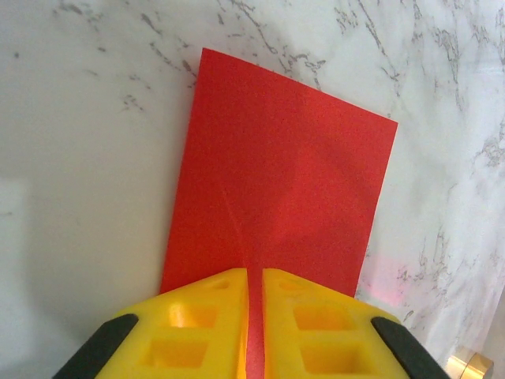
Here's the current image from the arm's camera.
* **gripper move toward the red paper at [285, 161]:** 0.9 centimeters right; 3.3 centimeters up; 1.8 centimeters forward
